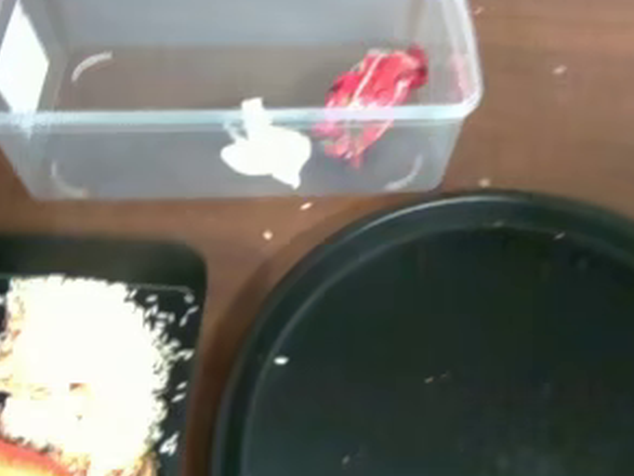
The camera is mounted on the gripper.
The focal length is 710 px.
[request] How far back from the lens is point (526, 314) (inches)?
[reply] 17.7 in
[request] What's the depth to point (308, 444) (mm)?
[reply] 402 mm
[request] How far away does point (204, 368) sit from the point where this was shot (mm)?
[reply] 428 mm
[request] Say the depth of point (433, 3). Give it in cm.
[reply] 50.8 cm
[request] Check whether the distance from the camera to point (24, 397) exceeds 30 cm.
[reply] Yep
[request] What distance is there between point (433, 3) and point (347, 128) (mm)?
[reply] 147 mm
